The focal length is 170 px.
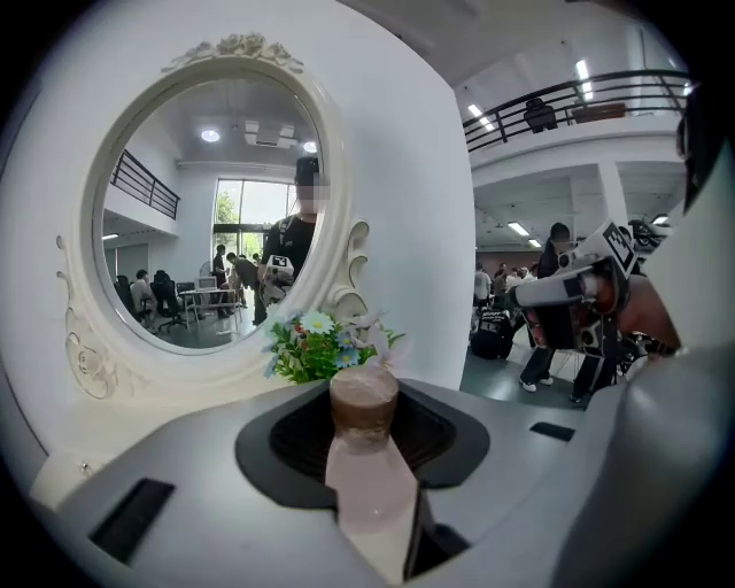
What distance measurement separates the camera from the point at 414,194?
1.370 ft

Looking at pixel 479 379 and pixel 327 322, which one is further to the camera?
pixel 479 379

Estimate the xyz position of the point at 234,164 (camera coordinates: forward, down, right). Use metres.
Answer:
(0.220, -0.229, -0.232)

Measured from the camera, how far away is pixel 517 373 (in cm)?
157.7

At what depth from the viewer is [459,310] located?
0.59 metres

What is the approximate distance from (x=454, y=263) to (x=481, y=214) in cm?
411.8

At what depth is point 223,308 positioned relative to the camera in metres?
0.24

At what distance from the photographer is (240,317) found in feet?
0.84

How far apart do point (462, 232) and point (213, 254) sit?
2.263 ft

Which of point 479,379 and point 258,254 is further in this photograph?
point 479,379

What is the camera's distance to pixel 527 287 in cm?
14.6

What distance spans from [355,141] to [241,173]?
251mm

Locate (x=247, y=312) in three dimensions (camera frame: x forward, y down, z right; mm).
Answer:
(259, 32, -199)

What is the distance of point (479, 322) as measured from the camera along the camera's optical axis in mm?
2163

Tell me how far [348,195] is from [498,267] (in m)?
5.39

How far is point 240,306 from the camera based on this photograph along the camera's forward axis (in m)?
0.26

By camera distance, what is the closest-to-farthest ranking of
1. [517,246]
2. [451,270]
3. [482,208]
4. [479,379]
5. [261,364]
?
[261,364] < [451,270] < [479,379] < [482,208] < [517,246]
